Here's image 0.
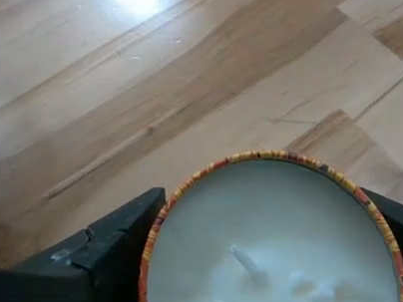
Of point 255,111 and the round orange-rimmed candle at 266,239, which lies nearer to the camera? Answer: the round orange-rimmed candle at 266,239
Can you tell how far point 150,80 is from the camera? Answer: approx. 152 mm
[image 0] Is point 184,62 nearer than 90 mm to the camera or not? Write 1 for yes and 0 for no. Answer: 0
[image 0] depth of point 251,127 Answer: approx. 135 mm
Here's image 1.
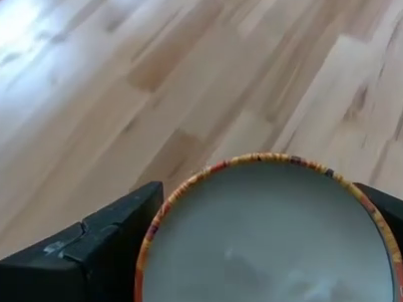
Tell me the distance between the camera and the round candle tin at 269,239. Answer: approx. 79 mm
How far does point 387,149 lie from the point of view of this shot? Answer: approx. 287 mm
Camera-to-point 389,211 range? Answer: approx. 80 mm
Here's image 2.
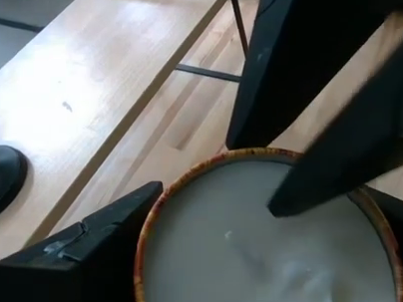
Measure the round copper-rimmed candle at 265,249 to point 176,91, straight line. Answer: approx. 426 mm
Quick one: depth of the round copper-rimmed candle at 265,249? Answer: approx. 75 mm
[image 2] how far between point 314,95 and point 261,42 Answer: approx. 23 mm
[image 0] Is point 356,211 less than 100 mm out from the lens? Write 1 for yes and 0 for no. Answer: 1
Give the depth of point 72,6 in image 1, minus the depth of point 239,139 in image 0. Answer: 269 mm
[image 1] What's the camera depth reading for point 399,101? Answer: approx. 308 mm
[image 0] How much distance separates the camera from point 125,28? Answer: approx. 168 mm
